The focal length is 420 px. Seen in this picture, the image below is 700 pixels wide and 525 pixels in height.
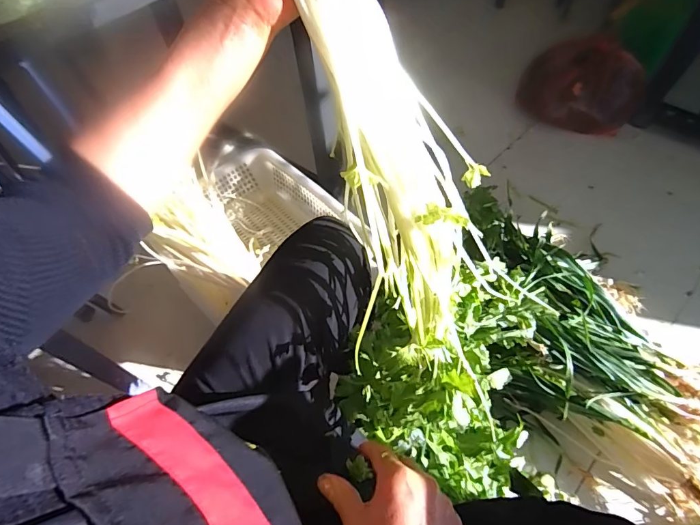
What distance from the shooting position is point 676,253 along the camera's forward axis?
102.3cm

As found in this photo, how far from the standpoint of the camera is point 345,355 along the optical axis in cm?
62.7

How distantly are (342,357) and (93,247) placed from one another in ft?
1.26

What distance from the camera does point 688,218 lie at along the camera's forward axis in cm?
108.8

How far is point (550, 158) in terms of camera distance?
123.9 cm

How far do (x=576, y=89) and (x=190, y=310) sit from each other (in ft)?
4.14

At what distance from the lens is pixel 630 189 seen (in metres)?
1.13

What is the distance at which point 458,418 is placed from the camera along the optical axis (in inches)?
17.20

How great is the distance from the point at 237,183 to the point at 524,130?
920 mm

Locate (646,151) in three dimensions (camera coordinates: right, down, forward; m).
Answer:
(0.899, -0.335, 1.225)

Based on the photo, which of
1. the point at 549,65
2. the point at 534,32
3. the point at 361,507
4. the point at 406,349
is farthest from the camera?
the point at 534,32

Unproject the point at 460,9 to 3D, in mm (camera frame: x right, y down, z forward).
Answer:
(522, -1190, 1910)

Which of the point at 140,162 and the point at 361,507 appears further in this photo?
the point at 140,162

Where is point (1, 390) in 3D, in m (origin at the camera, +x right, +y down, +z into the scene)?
(-0.174, 0.063, 0.215)

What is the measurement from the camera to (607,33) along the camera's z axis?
4.037ft

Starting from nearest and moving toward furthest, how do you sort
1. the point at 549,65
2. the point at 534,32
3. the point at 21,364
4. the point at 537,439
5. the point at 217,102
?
the point at 21,364
the point at 217,102
the point at 537,439
the point at 549,65
the point at 534,32

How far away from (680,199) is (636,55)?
0.44 metres

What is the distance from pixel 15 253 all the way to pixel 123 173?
0.14m

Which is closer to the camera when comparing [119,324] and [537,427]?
[537,427]

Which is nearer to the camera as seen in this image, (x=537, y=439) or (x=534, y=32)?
(x=537, y=439)

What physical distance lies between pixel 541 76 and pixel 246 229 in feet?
3.25

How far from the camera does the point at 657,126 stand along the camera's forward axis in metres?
1.24

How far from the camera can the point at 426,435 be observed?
2.267 ft
